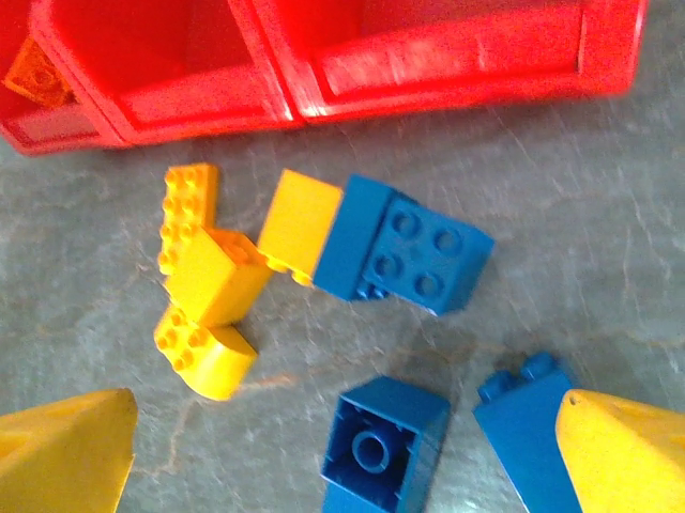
How far away from the viewer does the studded blue brick @ <412, 251> sit, in meters? Round it. Digits only. Answer: 0.14
How far away from the viewer does the upturned blue brick @ <383, 449> sit, in meters? Round it. Digits only. Answer: 0.15
How far away from the viewer does pixel <530, 245> sit, in meters? Round it. Digits only. Answer: 0.16
How far away from the viewer does pixel <533, 268> sit, in meters? Round it. Digits only. Answer: 0.16
How far away from the viewer does pixel <599, 337> sit, in meters? Round it. Digits only. Answer: 0.15
How far away from the viewer does pixel <233, 183> sit, in meters? Round it. Digits only. Answer: 0.24
Compared with pixel <167, 84>, is pixel <211, 171> closer to the camera? Answer yes or no. Answer: no
Pixel <119, 479> is how far from the camera, in meters? Round it. Digits only. Answer: 0.09
